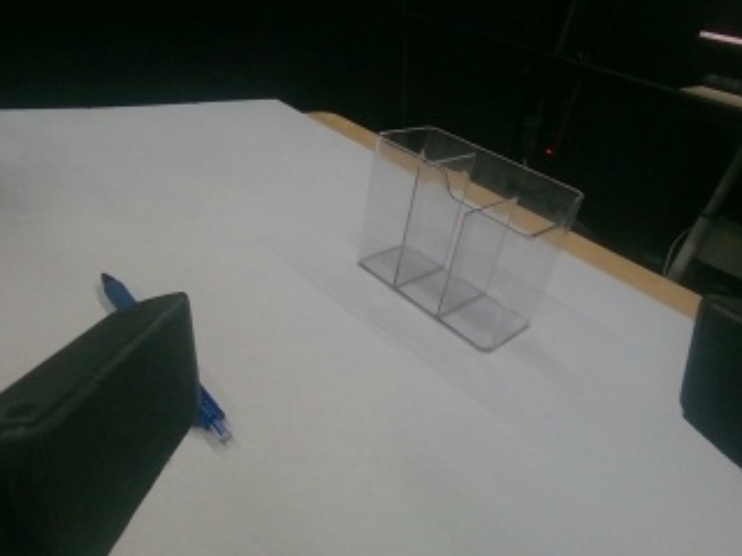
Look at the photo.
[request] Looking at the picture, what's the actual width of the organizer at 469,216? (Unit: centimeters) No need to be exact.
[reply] ~13 cm.
